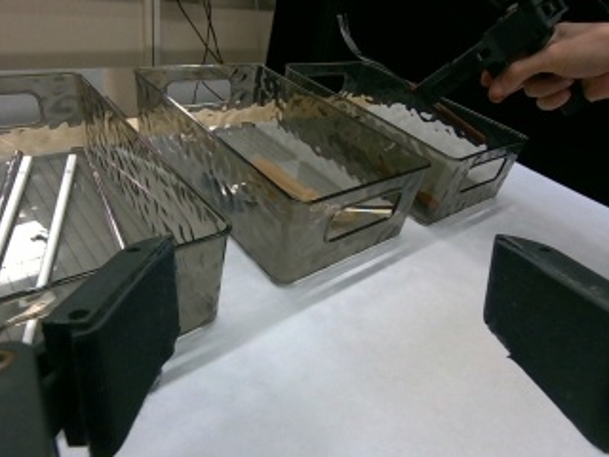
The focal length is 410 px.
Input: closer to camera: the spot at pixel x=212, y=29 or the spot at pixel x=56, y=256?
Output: the spot at pixel x=56, y=256
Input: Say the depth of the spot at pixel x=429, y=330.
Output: about 303 mm
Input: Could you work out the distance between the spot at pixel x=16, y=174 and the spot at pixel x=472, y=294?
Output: about 396 mm
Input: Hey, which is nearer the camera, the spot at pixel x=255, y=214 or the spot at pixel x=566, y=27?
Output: the spot at pixel x=255, y=214
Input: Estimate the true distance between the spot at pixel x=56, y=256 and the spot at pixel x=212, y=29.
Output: about 1175 mm
